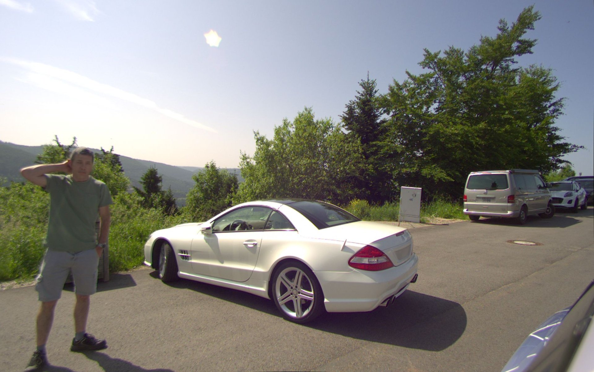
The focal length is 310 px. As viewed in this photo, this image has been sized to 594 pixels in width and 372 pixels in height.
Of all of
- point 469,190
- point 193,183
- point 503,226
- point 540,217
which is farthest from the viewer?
point 193,183

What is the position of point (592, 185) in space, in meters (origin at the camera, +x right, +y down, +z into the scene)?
(18.78, 0.21, 19.27)

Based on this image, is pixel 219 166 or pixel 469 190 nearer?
pixel 469 190

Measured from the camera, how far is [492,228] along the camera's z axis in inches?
408

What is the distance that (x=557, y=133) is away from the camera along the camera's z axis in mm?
21176

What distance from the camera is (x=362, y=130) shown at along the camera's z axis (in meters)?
19.2

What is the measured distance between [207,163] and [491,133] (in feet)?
78.6

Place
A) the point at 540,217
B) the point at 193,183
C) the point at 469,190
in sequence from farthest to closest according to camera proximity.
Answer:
1. the point at 193,183
2. the point at 540,217
3. the point at 469,190

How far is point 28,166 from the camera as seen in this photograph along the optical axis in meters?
2.33

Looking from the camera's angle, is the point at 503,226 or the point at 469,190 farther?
the point at 469,190

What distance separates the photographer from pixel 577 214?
45.0 ft

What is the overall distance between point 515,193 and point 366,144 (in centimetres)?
844

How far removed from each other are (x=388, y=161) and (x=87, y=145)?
1618 cm

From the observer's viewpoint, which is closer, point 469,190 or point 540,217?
point 469,190

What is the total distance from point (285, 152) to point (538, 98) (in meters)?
18.6

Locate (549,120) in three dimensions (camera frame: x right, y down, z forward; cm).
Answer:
(1672, -390, 1998)

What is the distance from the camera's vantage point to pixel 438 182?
1741 centimetres

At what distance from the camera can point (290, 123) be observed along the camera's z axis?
17677mm

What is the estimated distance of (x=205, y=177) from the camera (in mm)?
29155

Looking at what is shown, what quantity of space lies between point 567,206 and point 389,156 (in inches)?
351

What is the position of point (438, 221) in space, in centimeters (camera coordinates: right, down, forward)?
(567, 146, 1195)

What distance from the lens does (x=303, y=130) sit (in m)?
17.2

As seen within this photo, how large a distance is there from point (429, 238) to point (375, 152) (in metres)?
11.6
